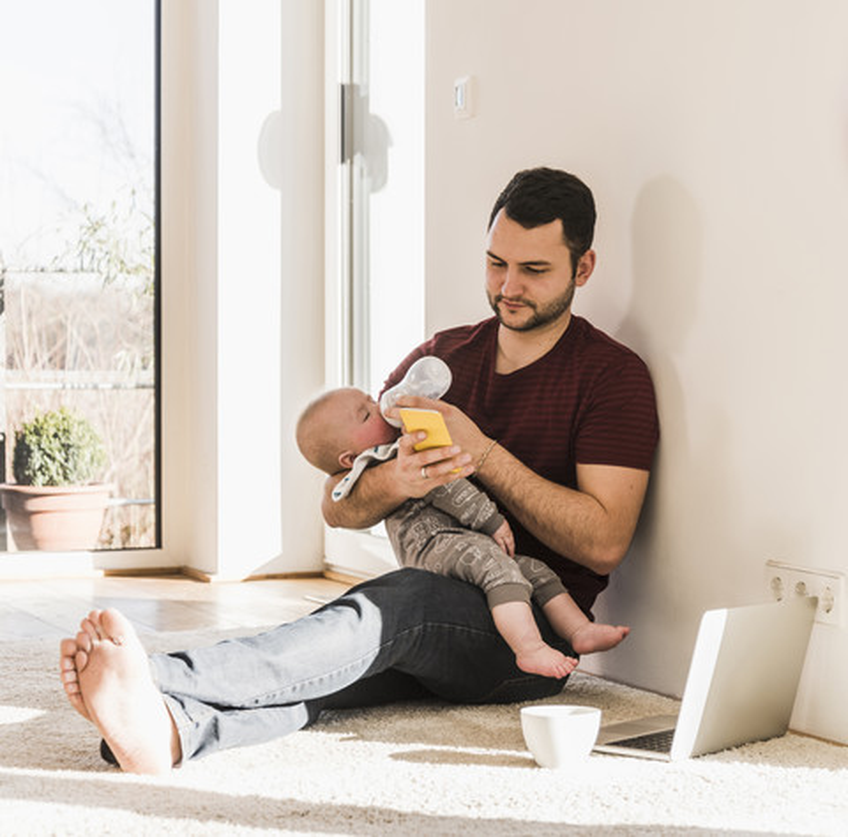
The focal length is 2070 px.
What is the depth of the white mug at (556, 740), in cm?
283.4
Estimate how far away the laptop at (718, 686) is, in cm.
297.9
